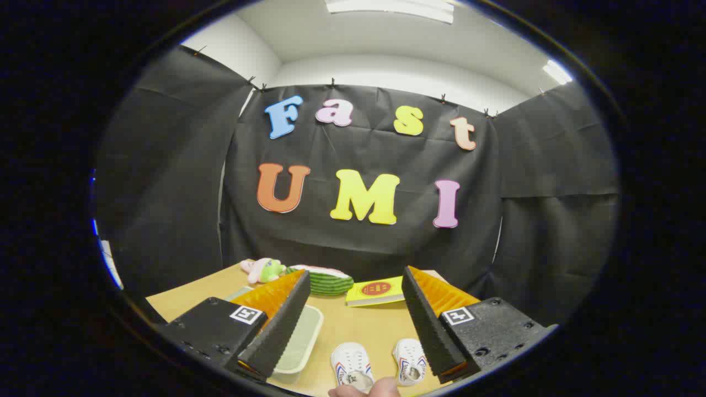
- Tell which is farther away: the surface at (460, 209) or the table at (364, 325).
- The surface at (460, 209).
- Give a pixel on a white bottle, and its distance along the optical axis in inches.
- I don't see the white bottle anywhere in the frame.
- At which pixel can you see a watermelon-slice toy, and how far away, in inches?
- (325, 280), 24.5 inches
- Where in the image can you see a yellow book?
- (378, 291)
